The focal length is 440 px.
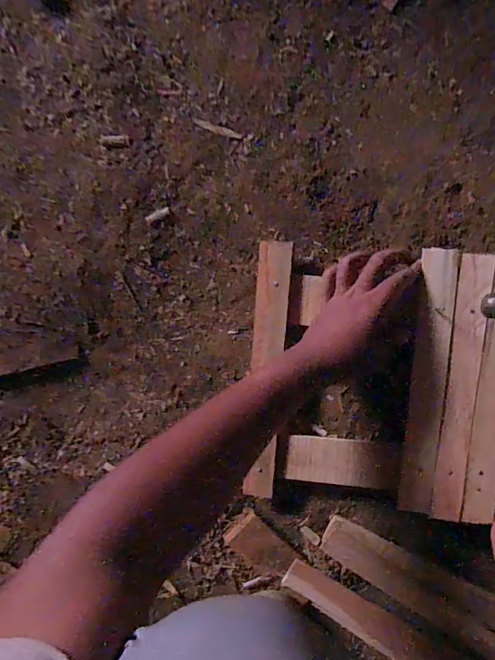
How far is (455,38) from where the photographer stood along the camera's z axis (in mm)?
473

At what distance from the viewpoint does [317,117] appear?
1.699ft

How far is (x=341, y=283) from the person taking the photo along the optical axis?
469 mm

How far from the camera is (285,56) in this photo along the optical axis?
525 millimetres

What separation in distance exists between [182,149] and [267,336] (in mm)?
228

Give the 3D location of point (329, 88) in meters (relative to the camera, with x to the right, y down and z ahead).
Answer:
(0.095, -0.241, 0.516)

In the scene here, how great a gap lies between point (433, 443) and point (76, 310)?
0.451 m

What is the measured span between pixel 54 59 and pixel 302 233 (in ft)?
1.074

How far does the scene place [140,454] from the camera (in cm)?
34.0

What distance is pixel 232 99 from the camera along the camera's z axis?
1.780 ft

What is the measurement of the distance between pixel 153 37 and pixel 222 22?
0.077 m

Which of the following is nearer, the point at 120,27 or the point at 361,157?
the point at 361,157

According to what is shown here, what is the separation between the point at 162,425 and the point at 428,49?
495 mm

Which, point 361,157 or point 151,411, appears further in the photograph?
point 151,411

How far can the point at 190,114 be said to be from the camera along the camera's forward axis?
55.8 cm

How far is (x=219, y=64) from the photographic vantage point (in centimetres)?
54.7

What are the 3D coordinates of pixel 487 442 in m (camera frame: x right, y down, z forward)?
(0.265, 0.125, 0.426)

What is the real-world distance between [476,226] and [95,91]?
44.3 centimetres

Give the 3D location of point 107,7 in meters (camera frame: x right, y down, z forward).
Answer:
(-0.134, -0.323, 0.583)

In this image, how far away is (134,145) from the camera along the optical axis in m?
0.572

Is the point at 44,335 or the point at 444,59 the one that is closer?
the point at 444,59
